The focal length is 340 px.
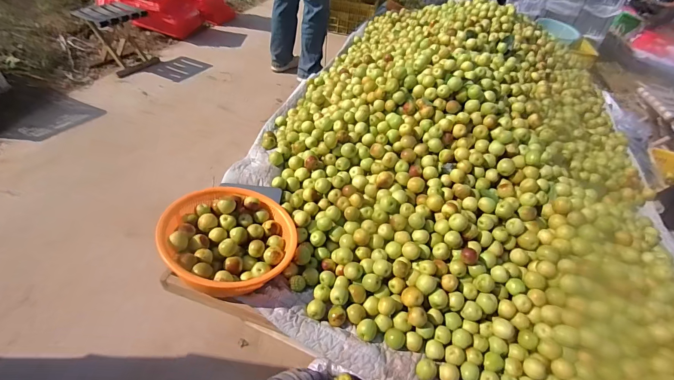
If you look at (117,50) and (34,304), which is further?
(117,50)

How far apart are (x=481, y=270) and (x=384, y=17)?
5.500 feet

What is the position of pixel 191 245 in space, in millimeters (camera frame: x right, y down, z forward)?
(-287, 110, 678)

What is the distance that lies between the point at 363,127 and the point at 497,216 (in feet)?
1.37

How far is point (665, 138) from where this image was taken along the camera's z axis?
2.02 metres

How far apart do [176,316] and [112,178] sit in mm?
709

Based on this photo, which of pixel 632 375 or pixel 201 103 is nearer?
pixel 632 375

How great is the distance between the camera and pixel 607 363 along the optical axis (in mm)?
627

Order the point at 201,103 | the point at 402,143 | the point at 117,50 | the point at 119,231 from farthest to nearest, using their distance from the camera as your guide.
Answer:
the point at 117,50
the point at 201,103
the point at 119,231
the point at 402,143

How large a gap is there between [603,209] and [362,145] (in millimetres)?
621

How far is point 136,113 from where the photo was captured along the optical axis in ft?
6.09

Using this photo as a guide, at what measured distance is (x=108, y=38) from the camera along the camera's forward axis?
2.21 m

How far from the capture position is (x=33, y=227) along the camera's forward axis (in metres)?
1.19

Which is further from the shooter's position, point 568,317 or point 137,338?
point 137,338

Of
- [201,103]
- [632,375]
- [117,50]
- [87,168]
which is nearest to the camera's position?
[632,375]

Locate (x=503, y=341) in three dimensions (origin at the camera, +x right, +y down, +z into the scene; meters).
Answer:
(0.329, 0.298, 0.677)

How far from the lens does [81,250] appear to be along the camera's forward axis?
116.5 centimetres

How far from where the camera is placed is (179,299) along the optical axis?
42.49 inches

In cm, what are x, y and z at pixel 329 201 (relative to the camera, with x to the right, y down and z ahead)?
(-2.0, 2.9, 85.5)

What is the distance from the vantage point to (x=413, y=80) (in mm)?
1006

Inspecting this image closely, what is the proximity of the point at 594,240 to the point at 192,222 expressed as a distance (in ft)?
2.92

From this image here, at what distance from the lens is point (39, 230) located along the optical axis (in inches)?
46.53

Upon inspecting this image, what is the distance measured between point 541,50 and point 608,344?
1.28 m
